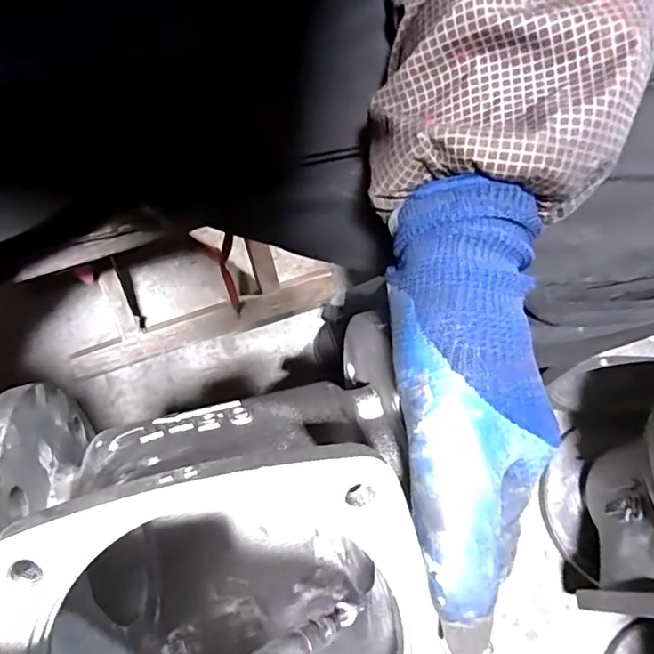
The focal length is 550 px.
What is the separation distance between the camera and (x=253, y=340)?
2.136 feet

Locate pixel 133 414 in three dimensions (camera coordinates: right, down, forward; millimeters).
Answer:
(-220, 100, 605)

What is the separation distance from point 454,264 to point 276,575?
0.211 metres

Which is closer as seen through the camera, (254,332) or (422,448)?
(422,448)

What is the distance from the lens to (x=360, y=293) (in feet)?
1.725

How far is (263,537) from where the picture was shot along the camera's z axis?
336 mm

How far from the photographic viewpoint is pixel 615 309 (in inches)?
11.07

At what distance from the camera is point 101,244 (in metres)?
0.442

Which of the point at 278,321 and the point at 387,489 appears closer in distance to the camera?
the point at 387,489

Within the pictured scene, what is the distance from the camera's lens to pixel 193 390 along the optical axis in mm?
620

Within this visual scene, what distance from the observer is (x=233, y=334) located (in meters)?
0.652

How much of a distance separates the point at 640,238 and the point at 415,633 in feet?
0.638

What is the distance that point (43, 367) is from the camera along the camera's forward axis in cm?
63.2

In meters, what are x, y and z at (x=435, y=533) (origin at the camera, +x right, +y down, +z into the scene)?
(0.037, 0.073, 0.192)

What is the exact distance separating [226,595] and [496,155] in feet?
0.863

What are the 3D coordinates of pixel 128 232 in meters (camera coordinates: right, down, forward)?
(-0.161, -0.075, 0.440)

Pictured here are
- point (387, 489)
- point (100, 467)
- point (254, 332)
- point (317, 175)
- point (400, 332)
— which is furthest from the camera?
point (254, 332)

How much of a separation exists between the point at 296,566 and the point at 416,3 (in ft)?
0.958

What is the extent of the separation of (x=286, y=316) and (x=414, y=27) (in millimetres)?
440

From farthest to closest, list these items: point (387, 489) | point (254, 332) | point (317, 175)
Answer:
point (254, 332) > point (317, 175) > point (387, 489)

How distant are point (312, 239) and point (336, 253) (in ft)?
0.062

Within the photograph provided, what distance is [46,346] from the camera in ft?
2.091

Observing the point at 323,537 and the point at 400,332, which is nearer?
the point at 400,332
